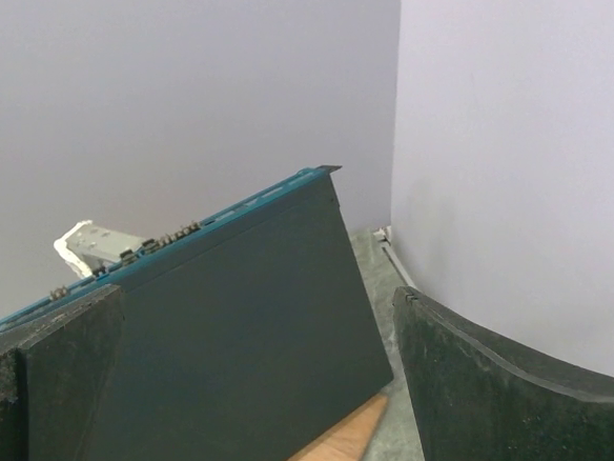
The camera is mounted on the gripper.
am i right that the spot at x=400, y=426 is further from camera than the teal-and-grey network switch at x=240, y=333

Yes.

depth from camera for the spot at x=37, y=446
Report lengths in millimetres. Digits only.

91

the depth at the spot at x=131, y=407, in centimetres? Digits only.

42.3

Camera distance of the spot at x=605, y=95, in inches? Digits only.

14.2

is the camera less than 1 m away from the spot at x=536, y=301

Yes.

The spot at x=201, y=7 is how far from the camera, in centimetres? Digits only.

56.0

